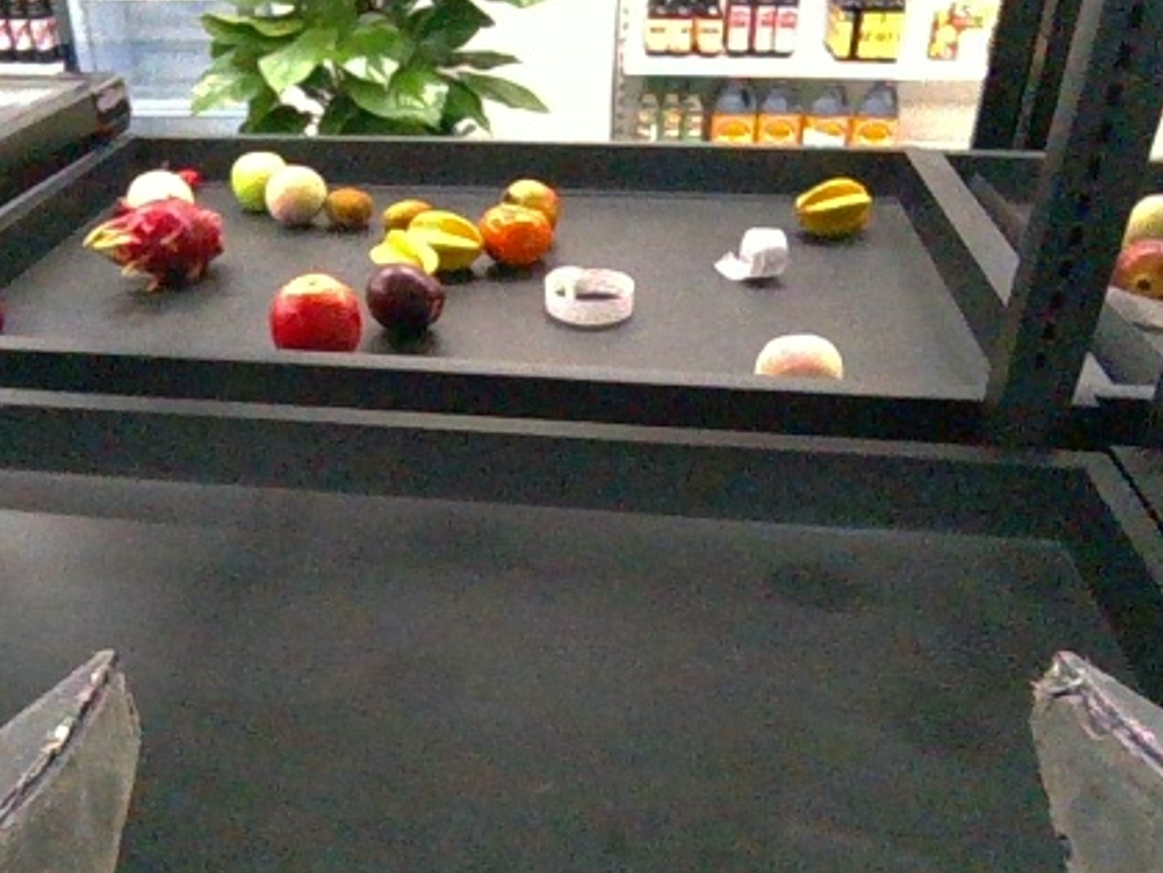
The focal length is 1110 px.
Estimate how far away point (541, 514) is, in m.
0.882
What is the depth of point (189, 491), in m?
0.916
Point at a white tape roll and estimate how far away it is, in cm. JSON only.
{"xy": [582, 295], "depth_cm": 121.1}
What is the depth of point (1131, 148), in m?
0.741
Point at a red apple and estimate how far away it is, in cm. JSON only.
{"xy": [317, 314], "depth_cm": 108.0}
